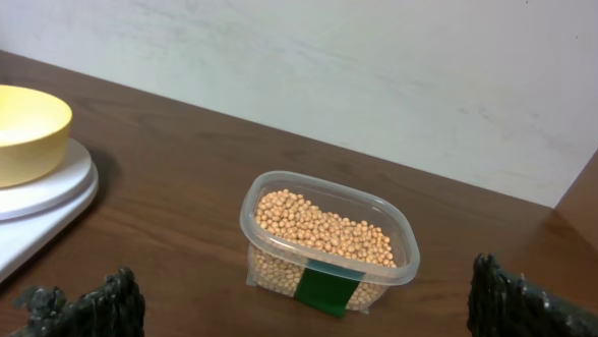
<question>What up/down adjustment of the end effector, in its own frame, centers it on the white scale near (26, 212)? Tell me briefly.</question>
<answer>The gripper should go 6.1 cm down.</answer>
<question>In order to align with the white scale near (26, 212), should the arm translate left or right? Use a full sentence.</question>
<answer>To line up with the white scale, the gripper must shift left.</answer>
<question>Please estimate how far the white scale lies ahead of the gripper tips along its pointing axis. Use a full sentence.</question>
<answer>The fingertips would draw even with the white scale after a forward move of 15.6 cm.</answer>
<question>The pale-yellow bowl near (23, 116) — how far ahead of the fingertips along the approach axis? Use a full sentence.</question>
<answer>Projected onto the approach axis, the distance from the fingertips to the pale-yellow bowl comes to 23.9 cm.</answer>
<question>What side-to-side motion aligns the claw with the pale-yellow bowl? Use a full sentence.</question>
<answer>For the fingers to line up with the pale-yellow bowl, the hand should shift 26.6 cm to the left.</answer>
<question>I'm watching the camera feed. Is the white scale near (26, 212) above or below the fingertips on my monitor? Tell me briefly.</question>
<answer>In the picture, the white scale near (26, 212) is above the fingertips.</answer>
